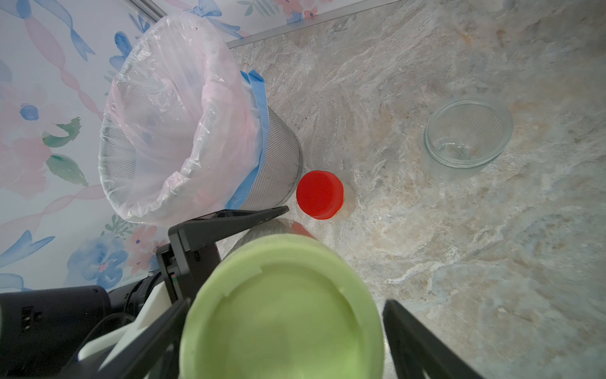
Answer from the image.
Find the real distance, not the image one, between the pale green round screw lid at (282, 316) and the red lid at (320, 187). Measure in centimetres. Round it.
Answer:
Approximately 25 centimetres.
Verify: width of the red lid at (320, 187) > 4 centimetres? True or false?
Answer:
True.
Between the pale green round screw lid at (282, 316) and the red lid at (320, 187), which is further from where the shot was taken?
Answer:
The red lid.
